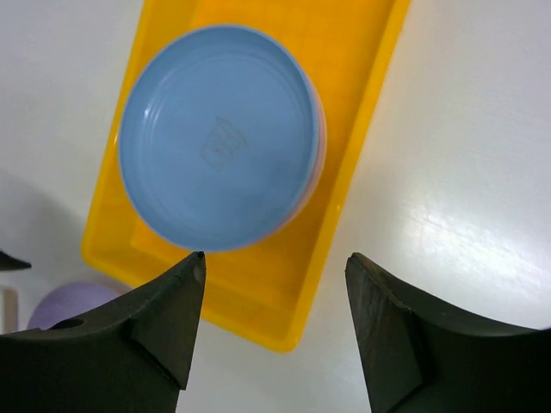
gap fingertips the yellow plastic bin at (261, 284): 21.5 cm
